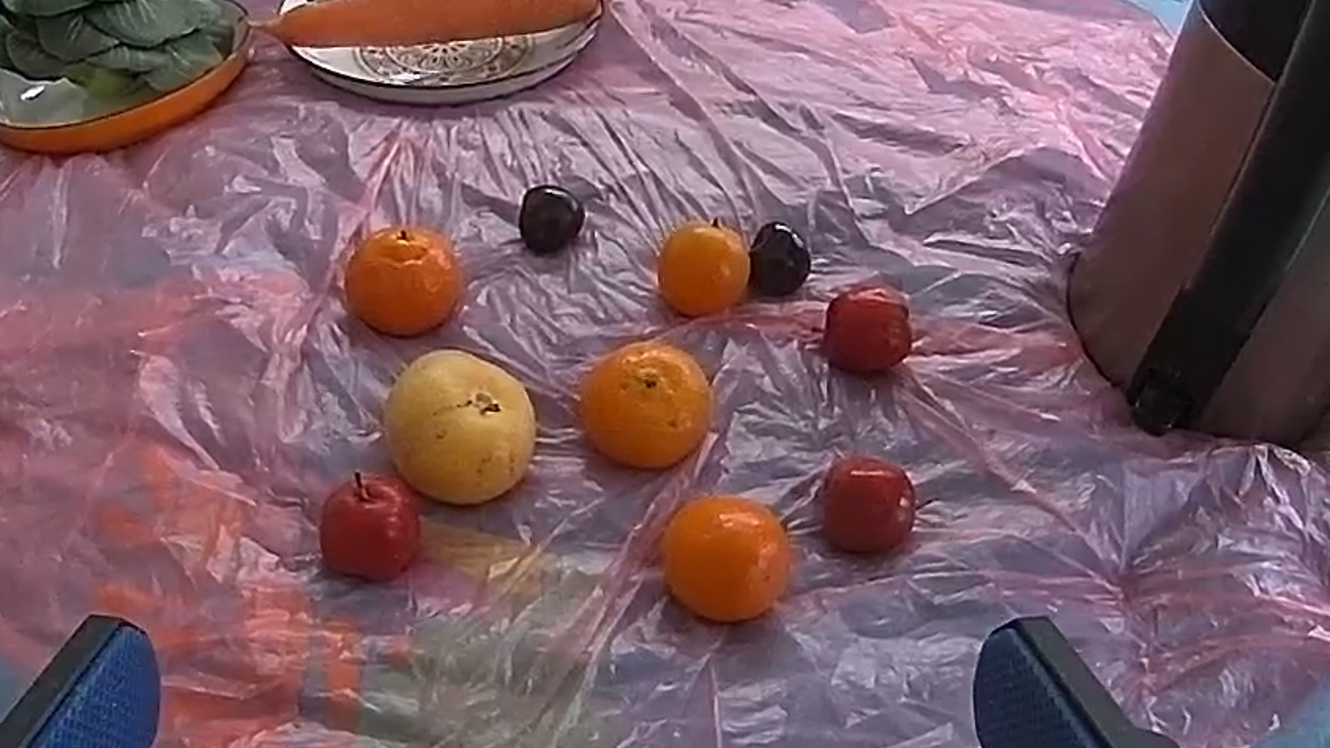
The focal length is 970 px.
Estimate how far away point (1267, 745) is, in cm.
24.0
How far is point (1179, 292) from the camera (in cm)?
32.4
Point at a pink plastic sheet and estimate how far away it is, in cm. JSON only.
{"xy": [709, 100], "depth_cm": 48.3}
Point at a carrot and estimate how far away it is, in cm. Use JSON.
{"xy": [450, 7], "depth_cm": 51.4}
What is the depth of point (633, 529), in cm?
31.6
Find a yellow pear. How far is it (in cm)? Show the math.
Location: (461, 423)
Endpoints: (459, 351), (459, 507)
Size in pixels = 507 − 351 = 156 px
Actual size ≈ 5.2 cm
Distance = focal length × actual size ÷ size in pixels = 970 × 5.2 ÷ 156 = 32.3 cm
